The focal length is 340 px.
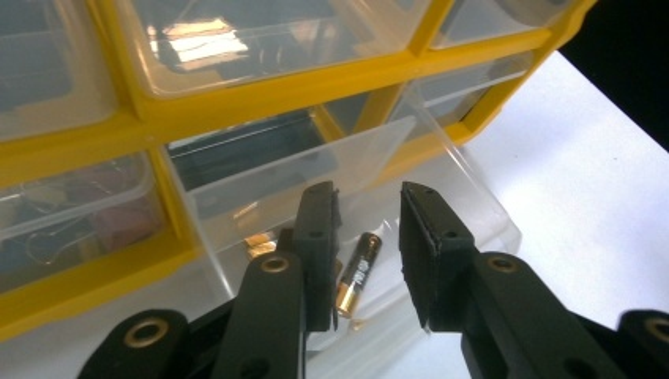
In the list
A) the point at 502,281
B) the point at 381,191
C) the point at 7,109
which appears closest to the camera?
the point at 502,281

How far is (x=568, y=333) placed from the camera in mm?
53

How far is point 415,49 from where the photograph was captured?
160mm

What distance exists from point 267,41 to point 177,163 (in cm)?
13.2

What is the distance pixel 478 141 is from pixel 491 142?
0.015m

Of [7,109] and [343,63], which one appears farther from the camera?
[343,63]

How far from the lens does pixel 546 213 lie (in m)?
0.304

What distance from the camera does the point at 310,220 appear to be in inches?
3.33

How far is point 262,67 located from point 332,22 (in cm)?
3.3

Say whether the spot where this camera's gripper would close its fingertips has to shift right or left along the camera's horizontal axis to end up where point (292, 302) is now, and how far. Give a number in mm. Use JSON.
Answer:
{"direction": "left", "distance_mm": 17}

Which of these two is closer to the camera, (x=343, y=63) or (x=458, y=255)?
(x=458, y=255)

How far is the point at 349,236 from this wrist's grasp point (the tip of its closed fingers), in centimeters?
12.7

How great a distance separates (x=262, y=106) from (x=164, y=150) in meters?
0.038

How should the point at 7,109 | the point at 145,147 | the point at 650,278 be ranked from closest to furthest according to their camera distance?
1. the point at 7,109
2. the point at 145,147
3. the point at 650,278

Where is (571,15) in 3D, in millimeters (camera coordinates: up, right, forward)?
(106, 144, 206)

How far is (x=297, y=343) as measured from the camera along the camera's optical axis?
5.2cm

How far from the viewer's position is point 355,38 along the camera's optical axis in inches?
5.56

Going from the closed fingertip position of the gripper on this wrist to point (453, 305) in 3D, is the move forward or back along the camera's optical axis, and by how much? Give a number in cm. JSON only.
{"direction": "back", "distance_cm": 3.8}

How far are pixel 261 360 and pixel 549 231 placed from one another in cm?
31.5

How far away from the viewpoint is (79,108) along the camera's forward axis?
9.7 centimetres

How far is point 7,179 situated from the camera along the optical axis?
0.093 m

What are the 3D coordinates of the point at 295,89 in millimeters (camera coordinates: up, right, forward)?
(39, -15, 134)

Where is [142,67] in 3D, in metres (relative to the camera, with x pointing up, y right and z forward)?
(0.036, -0.056, 0.099)

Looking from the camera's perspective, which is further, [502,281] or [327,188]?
[327,188]

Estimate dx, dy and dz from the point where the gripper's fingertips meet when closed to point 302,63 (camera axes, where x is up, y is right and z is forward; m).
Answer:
(0.057, -0.022, 0.021)

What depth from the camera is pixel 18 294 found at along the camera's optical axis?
153mm

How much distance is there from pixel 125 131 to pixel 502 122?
34.9 cm
